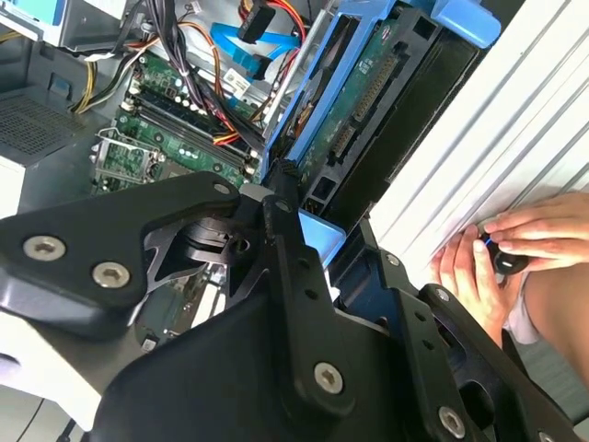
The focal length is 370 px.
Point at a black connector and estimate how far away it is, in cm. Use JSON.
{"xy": [260, 16], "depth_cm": 21.4}
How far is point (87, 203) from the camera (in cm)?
7.8
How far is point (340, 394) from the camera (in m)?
0.061
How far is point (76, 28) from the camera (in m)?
0.257
